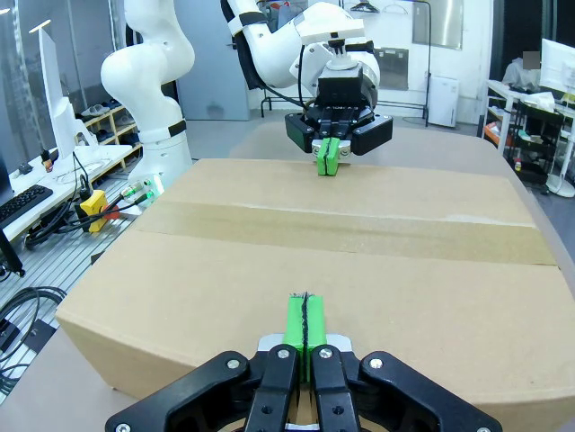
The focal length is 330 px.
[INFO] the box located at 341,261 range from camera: 199 millimeters
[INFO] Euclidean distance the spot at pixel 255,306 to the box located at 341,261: 61 millimeters
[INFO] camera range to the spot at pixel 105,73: 517 millimeters
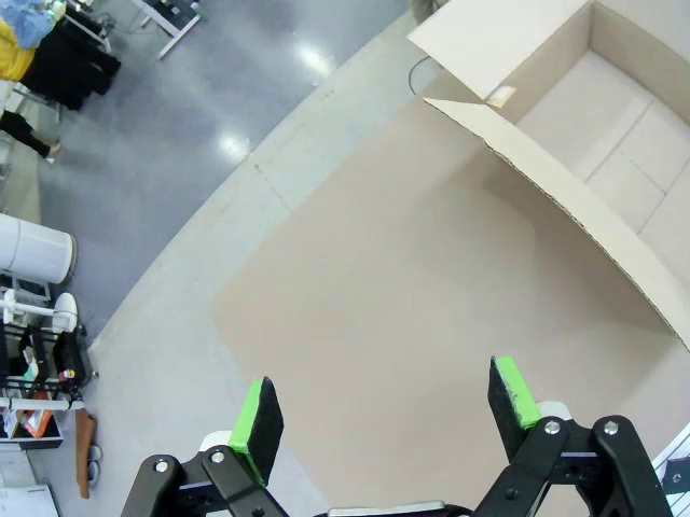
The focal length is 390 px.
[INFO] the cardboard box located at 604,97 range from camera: 430 millimeters
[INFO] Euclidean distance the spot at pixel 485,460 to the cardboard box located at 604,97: 513 millimeters
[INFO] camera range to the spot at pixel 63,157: 2895 millimeters
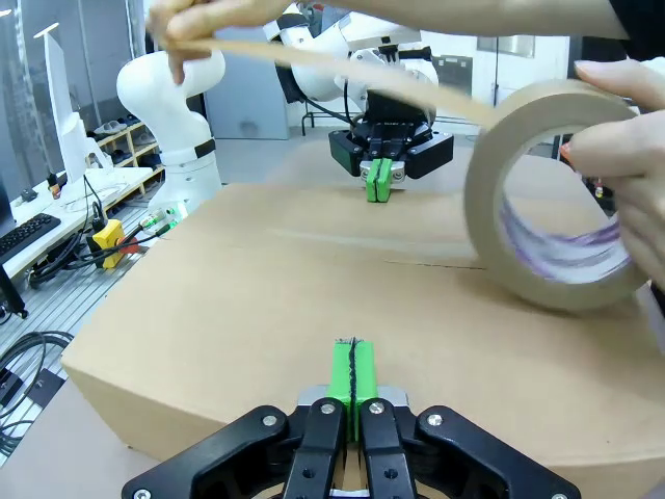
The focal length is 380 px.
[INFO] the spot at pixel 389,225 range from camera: 274 millimeters
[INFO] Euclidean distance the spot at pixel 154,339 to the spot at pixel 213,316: 37 millimeters
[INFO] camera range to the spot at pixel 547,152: 3317 millimeters
